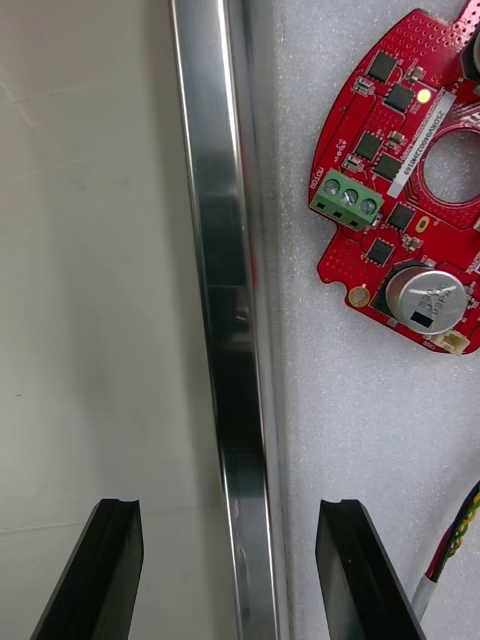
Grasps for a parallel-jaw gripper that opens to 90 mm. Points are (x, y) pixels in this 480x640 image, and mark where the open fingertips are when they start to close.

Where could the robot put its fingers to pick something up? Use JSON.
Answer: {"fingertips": [[310, 253], [377, 142]]}

